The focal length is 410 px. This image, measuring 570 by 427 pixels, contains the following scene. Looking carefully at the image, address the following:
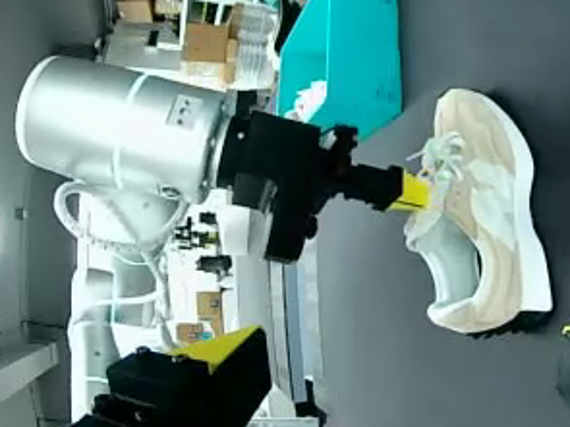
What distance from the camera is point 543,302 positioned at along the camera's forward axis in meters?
0.330

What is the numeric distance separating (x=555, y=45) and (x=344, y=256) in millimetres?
634

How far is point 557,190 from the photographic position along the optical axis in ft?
1.099

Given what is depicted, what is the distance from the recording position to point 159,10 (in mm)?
4472

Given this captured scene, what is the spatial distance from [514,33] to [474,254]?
0.269 metres

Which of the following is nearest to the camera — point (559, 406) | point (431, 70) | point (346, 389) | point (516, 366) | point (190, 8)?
point (559, 406)

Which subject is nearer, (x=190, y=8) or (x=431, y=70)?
(x=431, y=70)

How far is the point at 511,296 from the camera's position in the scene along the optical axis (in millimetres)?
334

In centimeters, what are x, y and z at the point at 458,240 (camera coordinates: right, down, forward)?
(17.3, 2.9, 38.0)

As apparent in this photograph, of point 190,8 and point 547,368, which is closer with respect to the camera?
point 547,368

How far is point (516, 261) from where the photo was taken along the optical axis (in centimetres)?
33.9

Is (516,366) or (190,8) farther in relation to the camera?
(190,8)

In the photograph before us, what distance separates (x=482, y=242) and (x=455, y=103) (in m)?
0.169

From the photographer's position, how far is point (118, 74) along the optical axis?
1.024 ft

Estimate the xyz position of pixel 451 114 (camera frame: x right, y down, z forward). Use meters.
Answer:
(0.182, -0.111, 0.415)

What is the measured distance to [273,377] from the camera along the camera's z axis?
67.85 inches

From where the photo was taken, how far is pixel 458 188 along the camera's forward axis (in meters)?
0.364

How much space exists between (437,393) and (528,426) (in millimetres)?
185

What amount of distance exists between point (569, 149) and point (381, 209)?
0.197m

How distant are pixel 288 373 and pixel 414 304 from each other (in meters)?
0.992

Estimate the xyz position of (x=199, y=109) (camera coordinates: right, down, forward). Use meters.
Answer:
(-0.069, -0.078, 0.306)

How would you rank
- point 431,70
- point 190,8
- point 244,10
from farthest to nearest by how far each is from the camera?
point 190,8 > point 244,10 > point 431,70

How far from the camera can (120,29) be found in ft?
15.883
